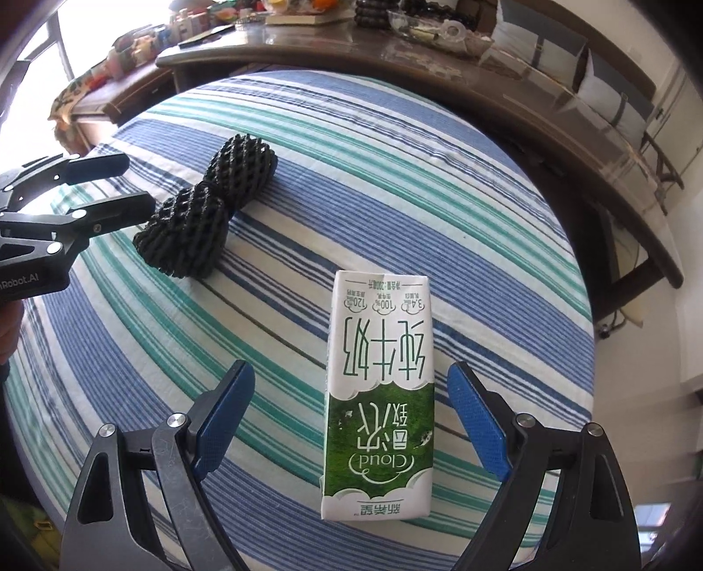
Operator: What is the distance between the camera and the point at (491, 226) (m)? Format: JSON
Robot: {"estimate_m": 0.204}
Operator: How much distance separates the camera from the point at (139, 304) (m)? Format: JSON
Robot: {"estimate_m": 0.149}
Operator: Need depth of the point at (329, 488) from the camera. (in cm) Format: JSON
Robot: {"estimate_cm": 8.9}
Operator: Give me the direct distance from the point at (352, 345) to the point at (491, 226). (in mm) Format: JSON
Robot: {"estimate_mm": 168}
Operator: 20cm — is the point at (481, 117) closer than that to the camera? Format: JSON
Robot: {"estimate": false}
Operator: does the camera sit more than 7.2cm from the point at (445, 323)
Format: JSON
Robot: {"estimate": true}
